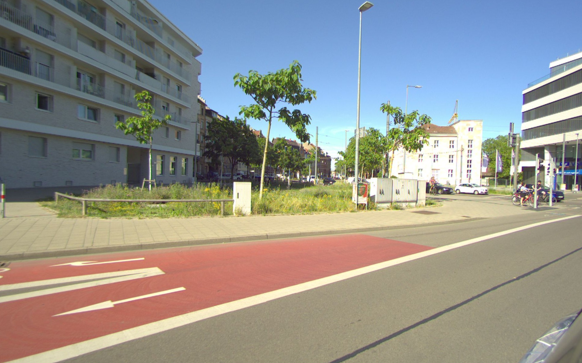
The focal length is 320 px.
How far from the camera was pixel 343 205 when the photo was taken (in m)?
13.5

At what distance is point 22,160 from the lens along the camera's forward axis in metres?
21.4

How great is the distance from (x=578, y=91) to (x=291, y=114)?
61425mm

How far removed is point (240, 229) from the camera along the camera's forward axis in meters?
8.64

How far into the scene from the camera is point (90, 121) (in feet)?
86.1

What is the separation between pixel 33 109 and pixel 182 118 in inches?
731

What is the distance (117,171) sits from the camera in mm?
30118

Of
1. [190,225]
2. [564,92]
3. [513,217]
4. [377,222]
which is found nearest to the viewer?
[190,225]

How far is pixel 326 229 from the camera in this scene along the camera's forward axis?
916 centimetres

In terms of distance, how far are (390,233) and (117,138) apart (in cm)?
2809

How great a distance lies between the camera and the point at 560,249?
7139 millimetres

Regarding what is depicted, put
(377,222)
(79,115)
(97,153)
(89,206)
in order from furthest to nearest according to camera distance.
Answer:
(97,153)
(79,115)
(89,206)
(377,222)

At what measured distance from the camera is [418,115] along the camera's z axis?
20.2 metres

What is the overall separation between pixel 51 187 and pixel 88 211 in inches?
591

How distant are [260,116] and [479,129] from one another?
255 ft

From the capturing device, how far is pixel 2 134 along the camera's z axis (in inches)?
794

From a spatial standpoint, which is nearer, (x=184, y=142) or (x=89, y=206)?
(x=89, y=206)

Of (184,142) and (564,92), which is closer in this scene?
(184,142)

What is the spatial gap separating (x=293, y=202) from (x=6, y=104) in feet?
65.1

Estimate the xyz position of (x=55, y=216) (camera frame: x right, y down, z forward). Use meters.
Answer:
(-6.83, 0.98, 9.24)

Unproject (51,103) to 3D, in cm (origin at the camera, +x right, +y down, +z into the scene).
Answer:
(-1730, -547, 2300)

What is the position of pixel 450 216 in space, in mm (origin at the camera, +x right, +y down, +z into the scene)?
(6341, 1325, 12693)

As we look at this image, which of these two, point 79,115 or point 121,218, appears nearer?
point 121,218
